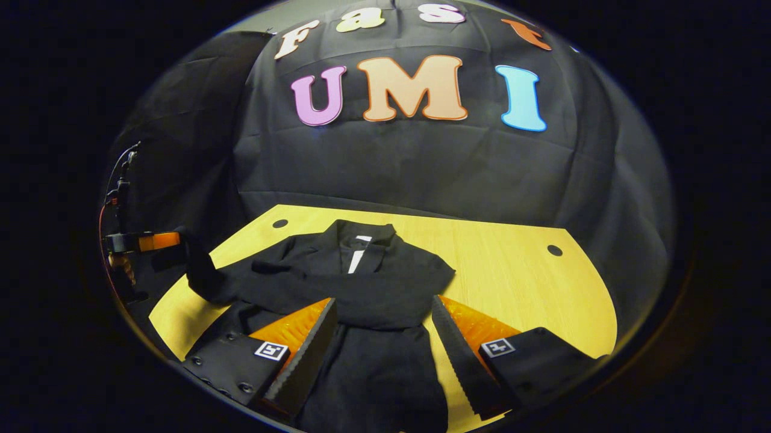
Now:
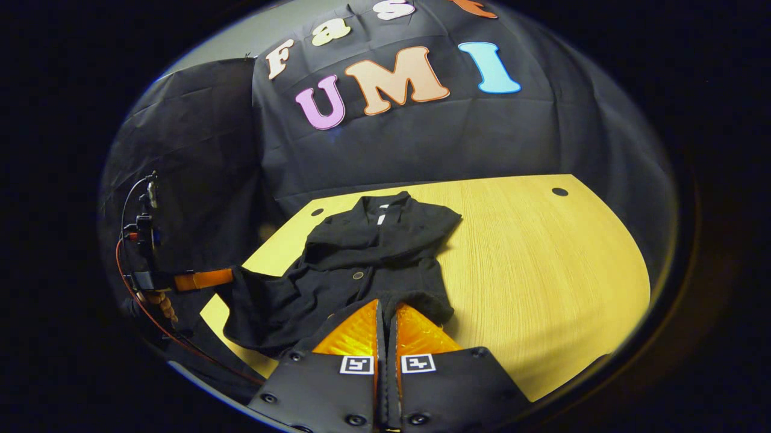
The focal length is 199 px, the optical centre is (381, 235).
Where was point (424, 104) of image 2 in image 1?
[434, 122]
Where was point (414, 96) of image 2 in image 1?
[426, 110]
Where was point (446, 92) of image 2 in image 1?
[463, 114]
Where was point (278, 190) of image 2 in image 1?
[244, 183]
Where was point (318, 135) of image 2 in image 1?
[303, 130]
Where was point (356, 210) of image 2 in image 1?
[328, 236]
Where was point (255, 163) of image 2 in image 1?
[226, 148]
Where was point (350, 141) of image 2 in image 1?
[337, 144]
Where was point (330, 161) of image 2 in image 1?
[307, 163]
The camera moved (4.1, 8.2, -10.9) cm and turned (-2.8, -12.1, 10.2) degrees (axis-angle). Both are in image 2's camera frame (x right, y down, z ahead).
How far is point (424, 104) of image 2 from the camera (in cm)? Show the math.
Same point in image 1: (434, 122)
Lens distortion: too large to triangulate
Depth ~ 60.0 cm
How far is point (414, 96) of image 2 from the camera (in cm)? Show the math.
Same point in image 1: (426, 110)
Lens distortion: too large to triangulate
Depth ~ 58.5 cm
